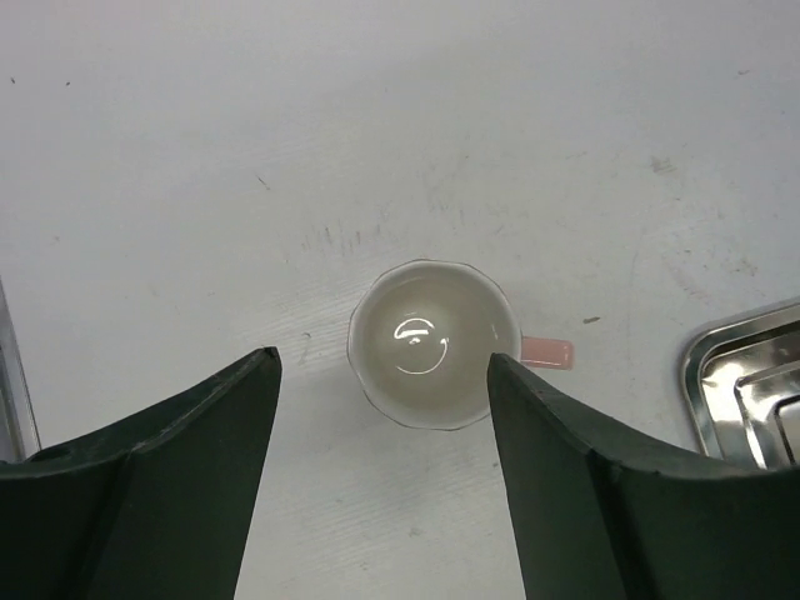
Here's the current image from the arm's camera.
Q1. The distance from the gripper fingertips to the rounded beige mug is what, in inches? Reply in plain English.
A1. About 7.9 inches from the rounded beige mug.

